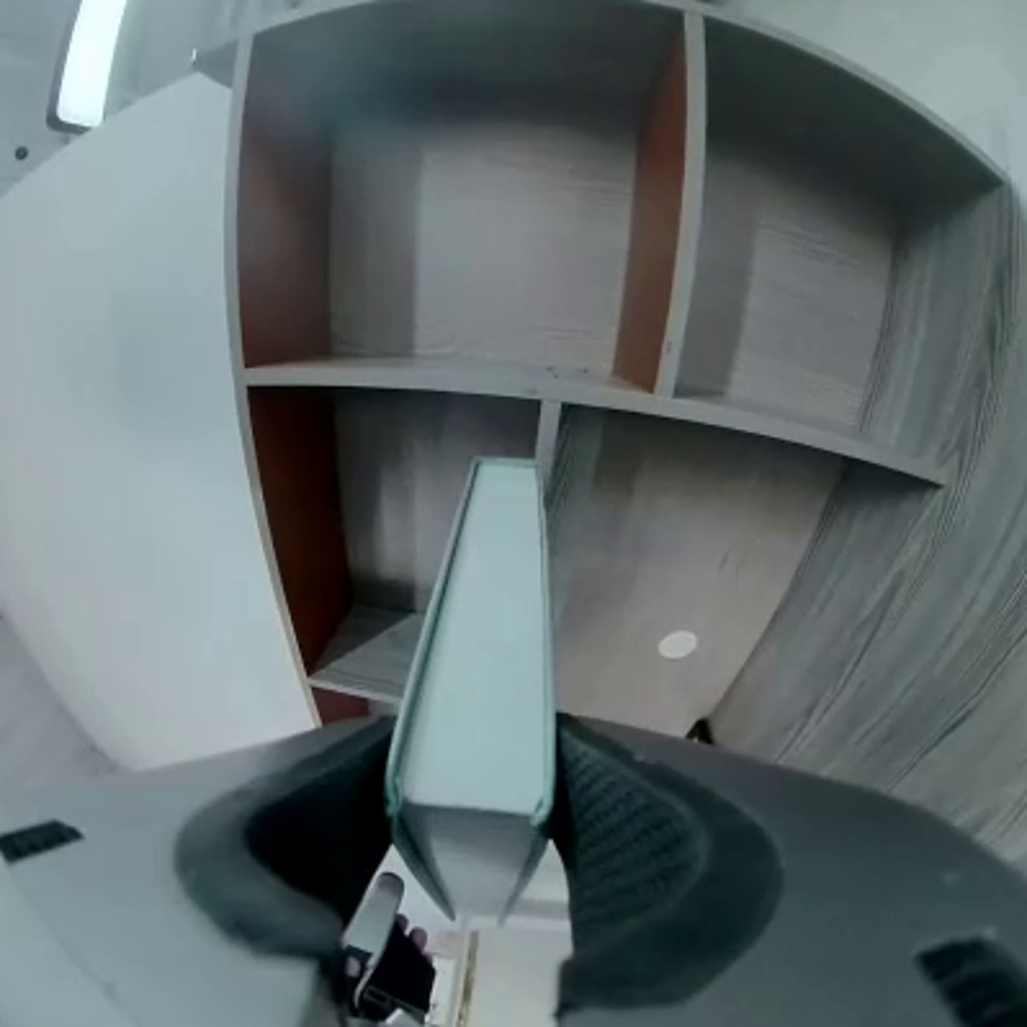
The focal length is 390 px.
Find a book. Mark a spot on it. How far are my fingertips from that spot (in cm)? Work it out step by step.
Where the fingertips would meet: pixel (454, 715), depth: about 10.7 cm
Book: pixel (482, 626), depth: about 11.0 cm
Ahead = object depth - fingertip depth = 11.0 - 10.7 = 0.3 cm
Right of the fingertips: about 0.8 cm
Down from the fingertips: about -2.6 cm
Total distance = sqrt(ahead^2 + right^2 + down^2) = sqrt(0.3^2 + 0.8^2 + (-2.6)^2) = 2.7 cm
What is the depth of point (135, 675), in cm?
73.0
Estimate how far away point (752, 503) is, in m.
0.36
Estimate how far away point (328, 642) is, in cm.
42.1
